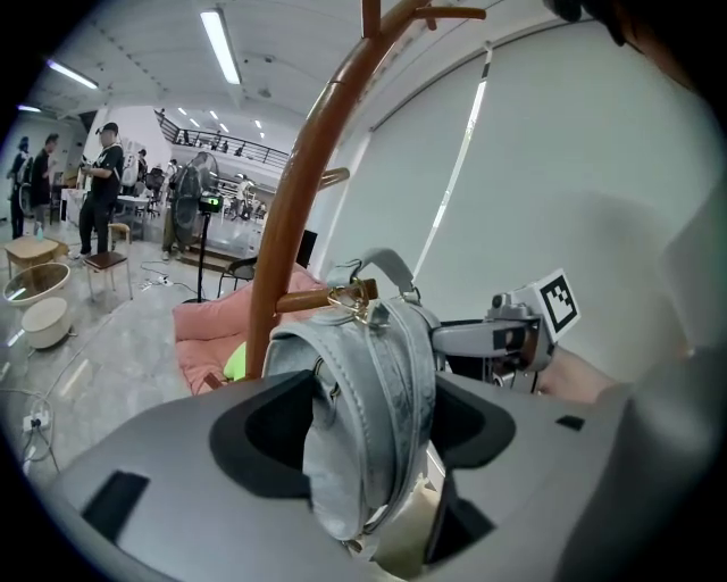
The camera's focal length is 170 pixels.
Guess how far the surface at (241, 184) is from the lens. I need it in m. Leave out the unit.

3.877

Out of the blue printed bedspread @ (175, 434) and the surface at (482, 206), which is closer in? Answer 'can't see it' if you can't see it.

can't see it

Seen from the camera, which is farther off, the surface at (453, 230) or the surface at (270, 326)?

surface at (453, 230)

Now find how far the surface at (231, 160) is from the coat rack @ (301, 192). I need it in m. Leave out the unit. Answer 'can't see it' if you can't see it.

6.024

